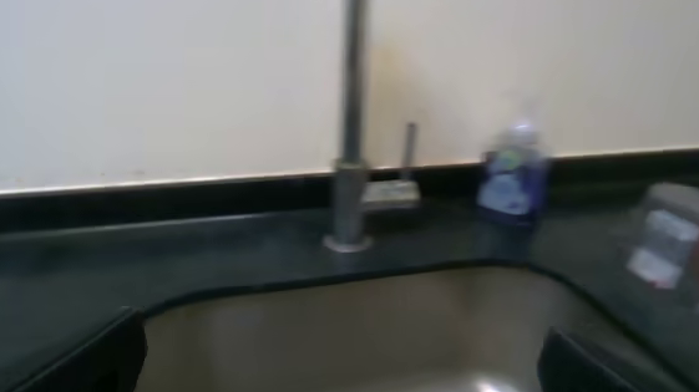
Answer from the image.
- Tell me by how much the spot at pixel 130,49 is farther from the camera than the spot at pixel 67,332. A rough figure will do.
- 9 centimetres
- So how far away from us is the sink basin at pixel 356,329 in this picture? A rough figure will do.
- 43 centimetres
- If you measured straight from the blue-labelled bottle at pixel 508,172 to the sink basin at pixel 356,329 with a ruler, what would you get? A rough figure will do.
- 25 centimetres
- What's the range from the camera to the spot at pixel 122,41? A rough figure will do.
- 41 centimetres
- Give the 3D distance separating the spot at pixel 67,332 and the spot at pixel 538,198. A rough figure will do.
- 49 centimetres
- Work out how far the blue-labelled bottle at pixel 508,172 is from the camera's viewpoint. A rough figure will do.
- 48 centimetres
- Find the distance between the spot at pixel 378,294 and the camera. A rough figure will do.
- 42 centimetres
